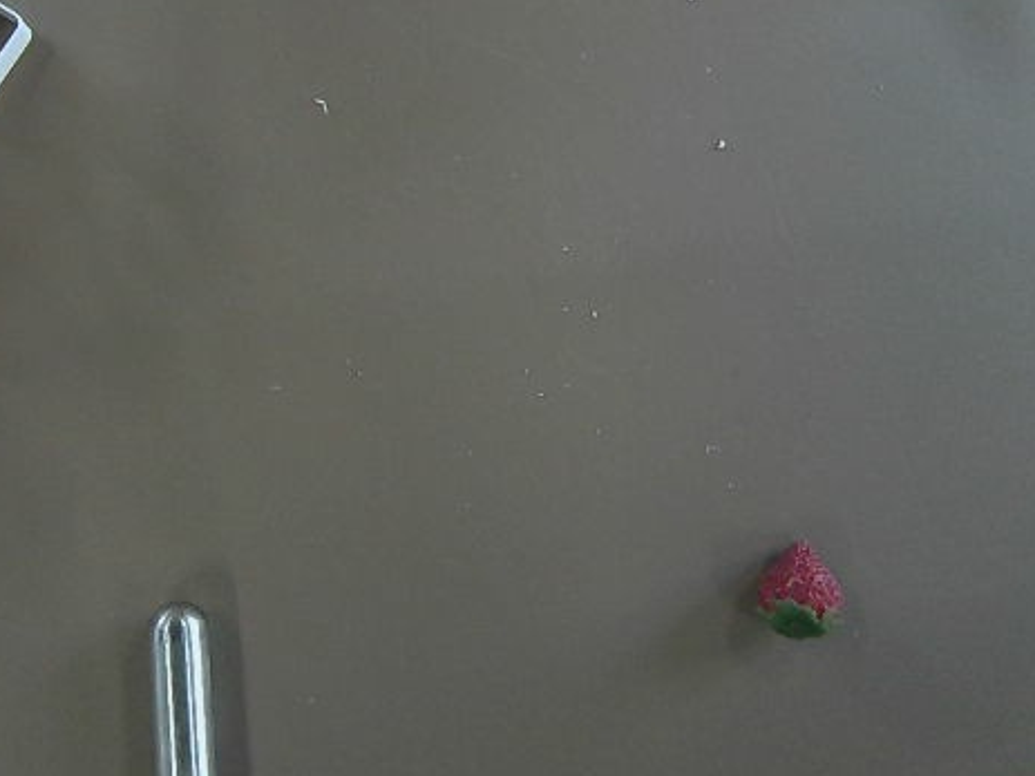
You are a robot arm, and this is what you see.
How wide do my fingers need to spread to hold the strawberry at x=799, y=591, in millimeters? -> Approx. 32 millimeters
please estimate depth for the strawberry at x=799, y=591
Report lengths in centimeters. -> Approx. 41.1 centimeters
